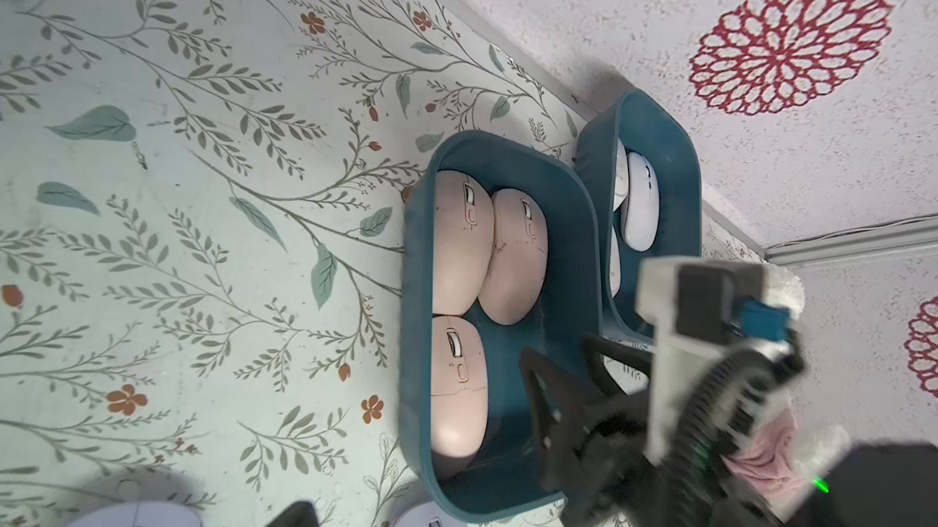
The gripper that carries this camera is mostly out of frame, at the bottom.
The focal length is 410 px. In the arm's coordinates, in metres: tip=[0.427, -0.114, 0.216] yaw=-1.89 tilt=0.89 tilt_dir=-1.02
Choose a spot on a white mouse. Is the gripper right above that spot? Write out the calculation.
White mouse: pixel (640, 213)
Spot straight below the gripper: (310, 424)
Error right in the image ≈ 0.333 m
Error up in the image ≈ 0.199 m
Image right, in the arm's axes = (cos(yaw), sin(yaw)) = (cos(-1.89), sin(-1.89)) = (-0.314, -0.949)
Image up, in the arm's axes = (-sin(yaw), cos(yaw)) = (0.949, -0.314)
Move = error right × image right + error up × image up = 0.333 × (-0.314, -0.949) + 0.199 × (0.949, -0.314) = (0.084, -0.379) m
Goal = tip + move = (0.427, -0.114) + (0.084, -0.379) = (0.511, -0.493) m
Distance to move = √(0.084² + (-0.379)²) = 0.388 m
Lined up (within 0.02 m)? 0.388 ≥ 0.02, so no
